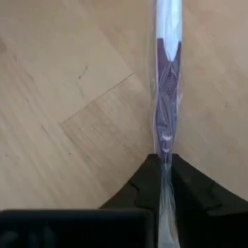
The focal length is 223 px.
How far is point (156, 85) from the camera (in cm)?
11.4
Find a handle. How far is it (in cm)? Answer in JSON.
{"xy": [165, 153], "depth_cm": 10.6}
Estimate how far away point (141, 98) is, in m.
0.115
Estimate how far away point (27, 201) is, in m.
0.108
